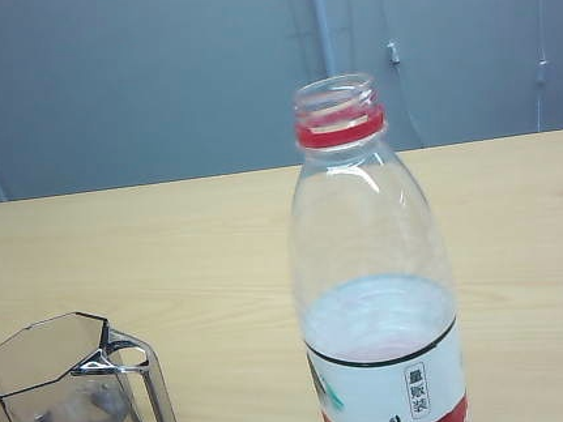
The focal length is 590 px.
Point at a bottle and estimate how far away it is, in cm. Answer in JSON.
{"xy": [371, 282], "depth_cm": 22.1}
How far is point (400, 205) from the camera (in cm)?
21.4
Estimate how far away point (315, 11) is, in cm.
178.6
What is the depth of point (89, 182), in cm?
239.3
